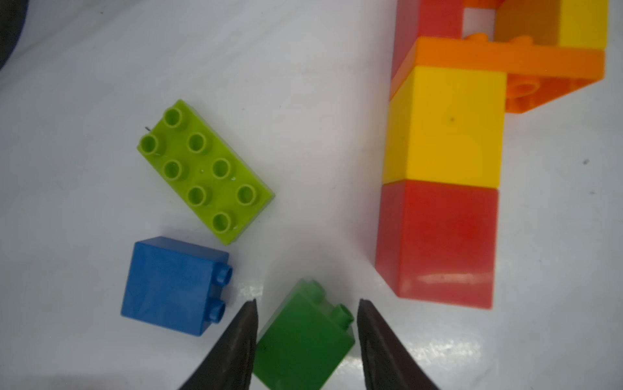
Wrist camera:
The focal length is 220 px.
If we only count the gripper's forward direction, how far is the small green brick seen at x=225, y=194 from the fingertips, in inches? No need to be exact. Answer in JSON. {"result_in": 1}
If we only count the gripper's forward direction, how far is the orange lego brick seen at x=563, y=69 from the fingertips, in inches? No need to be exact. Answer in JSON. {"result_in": 1}
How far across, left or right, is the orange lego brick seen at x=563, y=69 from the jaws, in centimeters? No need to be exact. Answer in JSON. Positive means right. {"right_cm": 9}
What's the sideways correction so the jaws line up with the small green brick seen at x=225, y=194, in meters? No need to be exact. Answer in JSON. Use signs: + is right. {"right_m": -0.04}
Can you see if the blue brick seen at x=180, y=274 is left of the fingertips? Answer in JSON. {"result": true}
